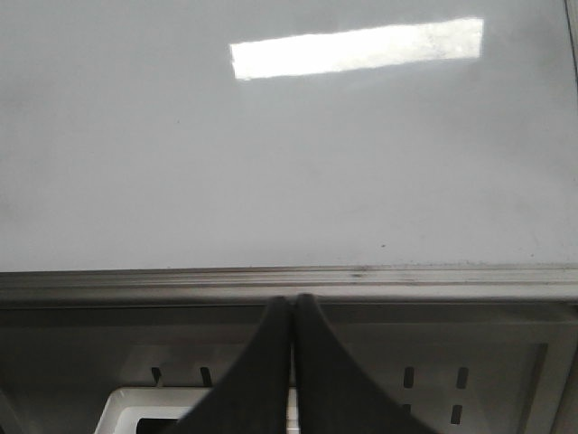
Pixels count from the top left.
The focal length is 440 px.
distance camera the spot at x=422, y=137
26.1 cm.
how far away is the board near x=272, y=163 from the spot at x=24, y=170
15.8 cm.
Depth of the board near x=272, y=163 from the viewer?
26.8 cm.
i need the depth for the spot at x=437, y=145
26.0 cm.
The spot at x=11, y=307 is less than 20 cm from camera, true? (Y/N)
N.
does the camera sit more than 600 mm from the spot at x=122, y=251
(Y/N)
N.
